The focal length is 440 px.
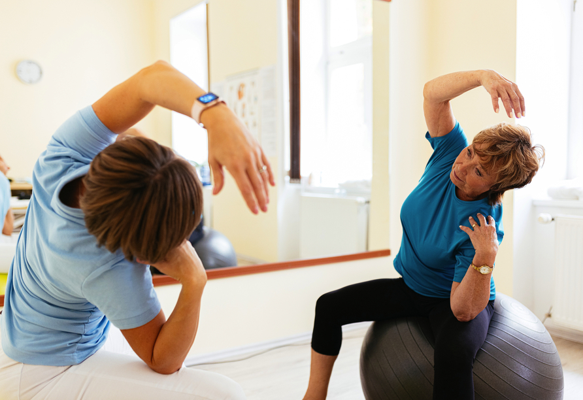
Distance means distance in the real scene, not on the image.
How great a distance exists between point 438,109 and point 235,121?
1.10m

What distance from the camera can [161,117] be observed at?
2262 mm

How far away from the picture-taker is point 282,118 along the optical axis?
2.76 m

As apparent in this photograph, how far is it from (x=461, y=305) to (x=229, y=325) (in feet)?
4.53

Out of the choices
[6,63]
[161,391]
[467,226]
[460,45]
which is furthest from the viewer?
[460,45]

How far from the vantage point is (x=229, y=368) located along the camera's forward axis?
229cm

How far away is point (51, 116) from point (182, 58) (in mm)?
726

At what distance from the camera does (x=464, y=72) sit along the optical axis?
152 cm

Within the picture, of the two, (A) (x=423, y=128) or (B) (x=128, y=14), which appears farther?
(A) (x=423, y=128)

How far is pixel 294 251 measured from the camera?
8.99 ft

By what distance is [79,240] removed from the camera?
34.9 inches

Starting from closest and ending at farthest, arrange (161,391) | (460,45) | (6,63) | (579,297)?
1. (161,391)
2. (6,63)
3. (579,297)
4. (460,45)

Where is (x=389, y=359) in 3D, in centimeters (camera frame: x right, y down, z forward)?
(34, 55, 151)

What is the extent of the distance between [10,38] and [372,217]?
223 cm

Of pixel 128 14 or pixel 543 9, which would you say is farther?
pixel 543 9

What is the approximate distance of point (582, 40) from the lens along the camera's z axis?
2836 millimetres

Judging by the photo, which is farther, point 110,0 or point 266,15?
point 266,15

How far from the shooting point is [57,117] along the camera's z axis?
203 cm

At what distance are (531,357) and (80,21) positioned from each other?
2.32m

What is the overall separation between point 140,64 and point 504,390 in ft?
6.82

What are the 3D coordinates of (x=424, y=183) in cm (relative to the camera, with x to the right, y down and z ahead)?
(52, -6, 173)

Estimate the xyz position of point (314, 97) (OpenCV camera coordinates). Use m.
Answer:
(0.15, -0.68, 2.95)

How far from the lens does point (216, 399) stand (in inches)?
39.8
